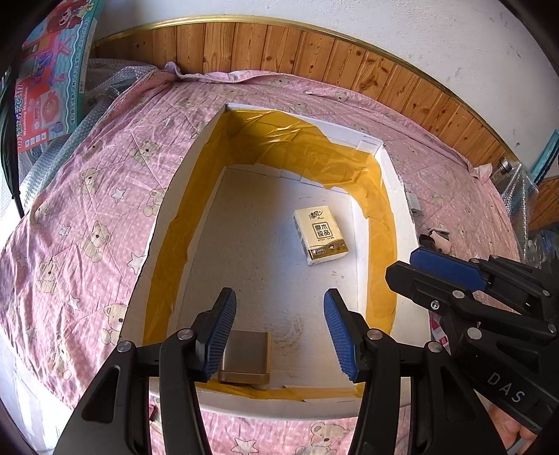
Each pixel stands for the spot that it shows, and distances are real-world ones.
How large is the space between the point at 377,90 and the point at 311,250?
0.574 m

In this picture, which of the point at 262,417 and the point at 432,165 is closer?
the point at 262,417

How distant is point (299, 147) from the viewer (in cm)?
28.8

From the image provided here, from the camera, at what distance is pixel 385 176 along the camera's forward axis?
9.46 inches

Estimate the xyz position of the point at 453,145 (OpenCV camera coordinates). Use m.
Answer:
(0.666, -0.349, 0.561)

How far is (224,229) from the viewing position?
0.917 ft

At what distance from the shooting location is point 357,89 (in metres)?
0.504

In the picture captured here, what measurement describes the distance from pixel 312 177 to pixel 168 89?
1.599 feet

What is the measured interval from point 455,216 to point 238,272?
1.733 feet

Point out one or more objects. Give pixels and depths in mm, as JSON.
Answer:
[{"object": "cream tissue pack", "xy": [320, 235], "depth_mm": 271}, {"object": "gold tin", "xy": [246, 355], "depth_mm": 170}, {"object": "wood-panelled wall", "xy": [314, 56], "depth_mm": 434}, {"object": "white box", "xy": [402, 207], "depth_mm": 198}]

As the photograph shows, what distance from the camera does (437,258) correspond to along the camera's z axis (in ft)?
0.371

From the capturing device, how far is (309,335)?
0.759 feet

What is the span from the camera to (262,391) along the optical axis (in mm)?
149

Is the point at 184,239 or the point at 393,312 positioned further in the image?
the point at 184,239

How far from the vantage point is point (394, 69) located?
0.411 m

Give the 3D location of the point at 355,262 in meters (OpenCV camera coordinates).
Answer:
(0.107, 0.035, 0.289)

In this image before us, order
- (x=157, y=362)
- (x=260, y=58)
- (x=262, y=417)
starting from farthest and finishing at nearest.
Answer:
(x=260, y=58) → (x=262, y=417) → (x=157, y=362)

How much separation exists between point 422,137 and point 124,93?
0.909 metres
